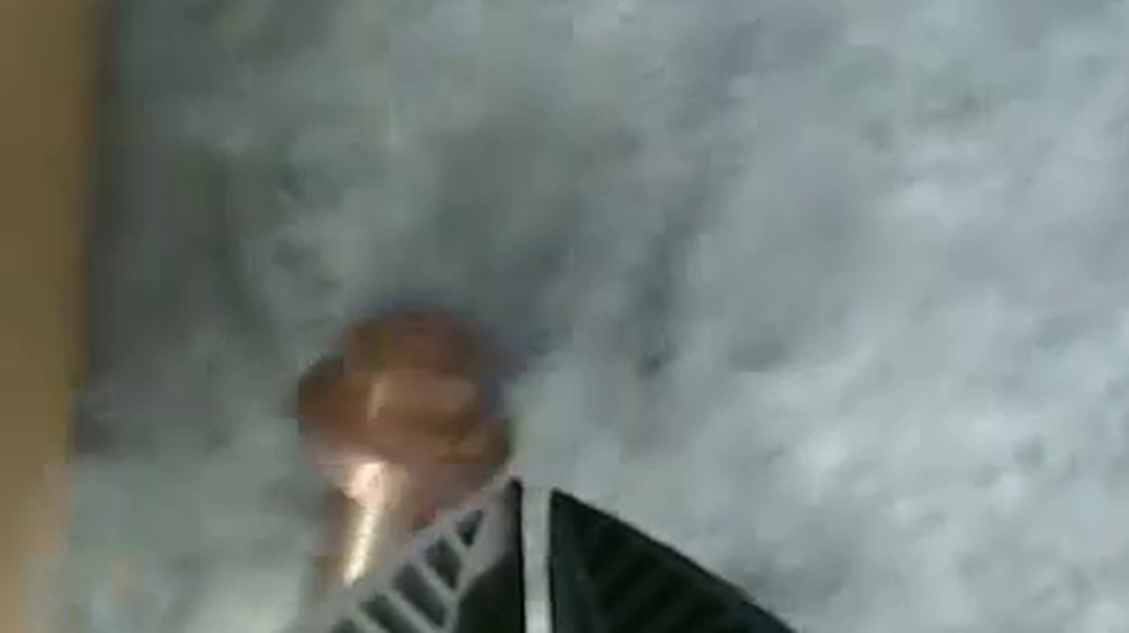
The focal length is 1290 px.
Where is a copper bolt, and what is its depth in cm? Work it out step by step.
Pixel: (396, 402)
Edge pixels: (314, 455), (512, 424)
Size in pixels = sqrt((512 - 314)^2 + (455 - 424)^2) = 200 px
Physical size: about 1.8 cm
Depth = focal length * physical size / size in pixels = 1290 * 1.8 / 200 = 11.6 cm
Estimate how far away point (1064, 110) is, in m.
0.106
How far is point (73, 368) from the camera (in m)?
0.123
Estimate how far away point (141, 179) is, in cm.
11.5
